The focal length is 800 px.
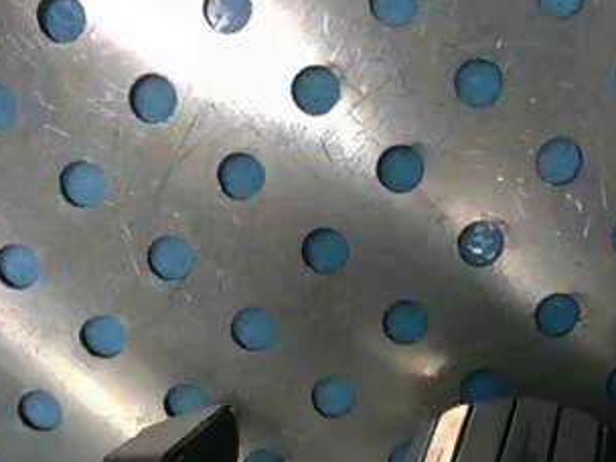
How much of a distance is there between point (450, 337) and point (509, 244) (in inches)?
0.64

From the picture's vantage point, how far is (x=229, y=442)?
0.111 meters

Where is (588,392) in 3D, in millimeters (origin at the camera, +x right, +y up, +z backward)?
(42, -24, -115)

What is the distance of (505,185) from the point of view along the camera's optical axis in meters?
0.111

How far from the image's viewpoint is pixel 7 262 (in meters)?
0.121

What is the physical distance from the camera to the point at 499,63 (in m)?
0.108

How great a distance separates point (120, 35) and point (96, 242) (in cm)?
2.9

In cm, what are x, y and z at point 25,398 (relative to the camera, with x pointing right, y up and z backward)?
(-4.4, -2.6, -12.5)

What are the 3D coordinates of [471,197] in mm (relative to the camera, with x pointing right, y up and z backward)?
(23, 4, -112)

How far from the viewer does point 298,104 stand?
111 mm

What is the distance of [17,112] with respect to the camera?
0.115 meters

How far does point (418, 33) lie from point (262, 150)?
26 millimetres

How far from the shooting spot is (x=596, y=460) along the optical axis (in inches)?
3.81

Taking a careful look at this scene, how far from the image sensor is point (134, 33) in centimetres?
11.1

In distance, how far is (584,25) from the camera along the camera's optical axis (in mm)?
106

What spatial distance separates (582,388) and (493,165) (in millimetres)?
36

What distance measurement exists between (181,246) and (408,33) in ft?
0.142

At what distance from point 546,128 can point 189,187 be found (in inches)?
1.97
